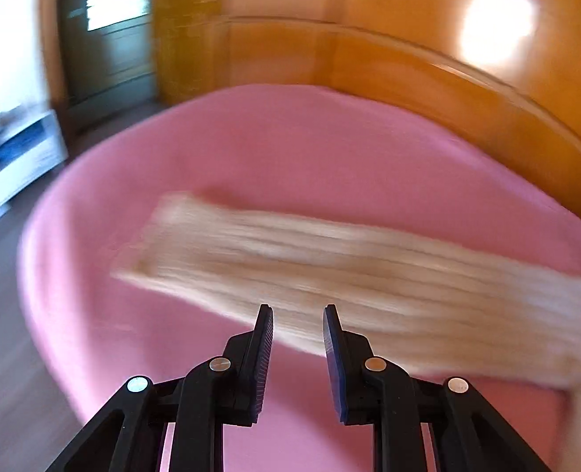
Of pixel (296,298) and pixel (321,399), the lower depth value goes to pixel (321,399).
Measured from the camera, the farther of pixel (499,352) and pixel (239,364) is pixel (499,352).
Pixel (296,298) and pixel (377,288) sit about 53 mm from each other.
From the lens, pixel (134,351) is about 132 mm away.
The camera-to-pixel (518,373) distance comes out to 125 mm.
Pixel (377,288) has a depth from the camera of 171 mm.
